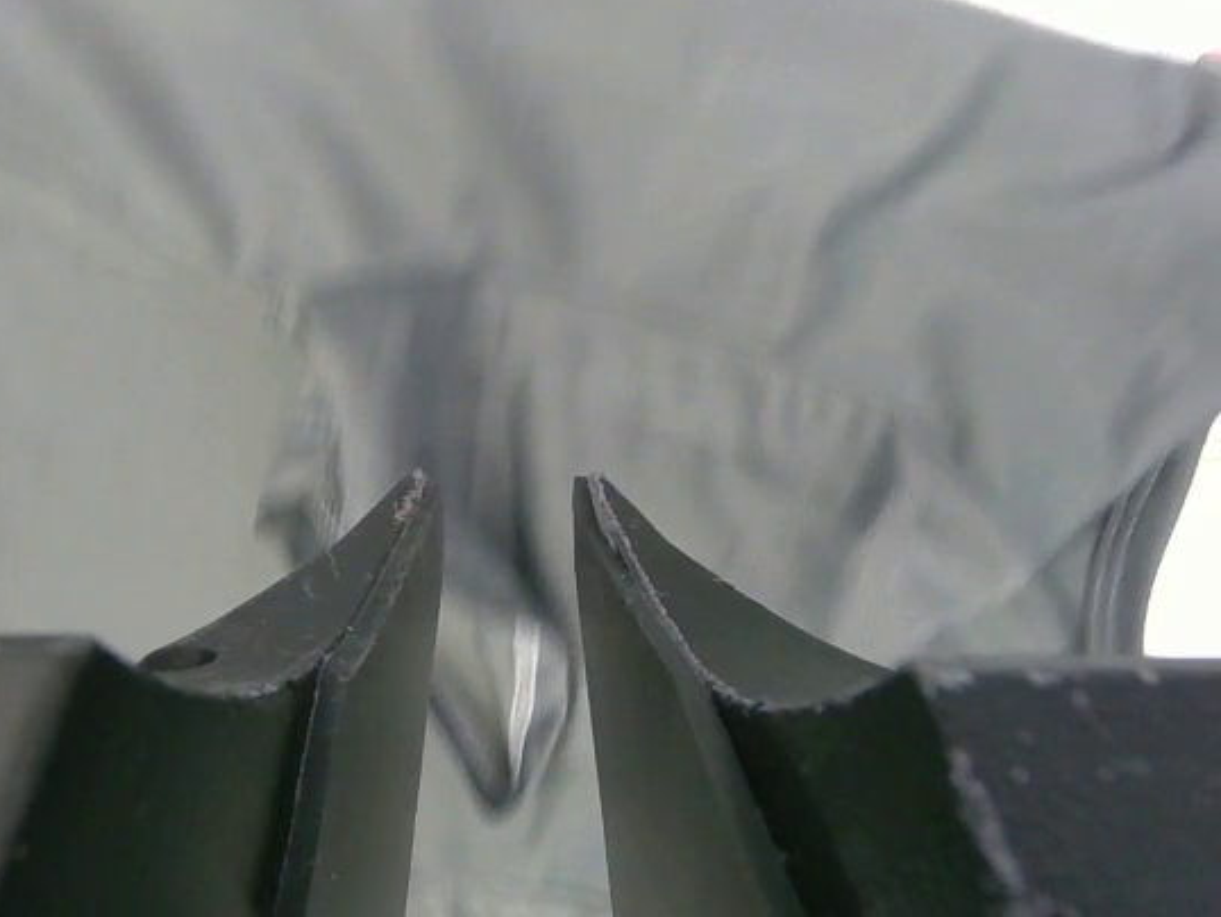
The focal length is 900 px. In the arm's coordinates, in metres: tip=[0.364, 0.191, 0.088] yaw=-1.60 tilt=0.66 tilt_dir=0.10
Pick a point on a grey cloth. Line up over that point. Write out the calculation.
Grey cloth: at (337, 157)
Going straight down, the gripper lands at: (538, 388)
Error right in the image ≈ -0.049 m
Error up in the image ≈ 0.056 m
Image right, in the arm's axes = (cos(yaw), sin(yaw)) = (cos(-1.60), sin(-1.60)) = (-0.029, -1.000)
Image up, in the arm's axes = (-sin(yaw), cos(yaw)) = (1.000, -0.029)
Move = error right × image right + error up × image up = -0.049 × (-0.029, -1.000) + 0.056 × (1.000, -0.029) = (0.057, 0.047) m
New position = tip + move = (0.364, 0.191) + (0.057, 0.047) = (0.421, 0.238) m
Distance to move = √(0.057² + 0.047²) = 0.074 m
Lined up before the move (within 0.02 m)? 0.074 ≥ 0.02, so no
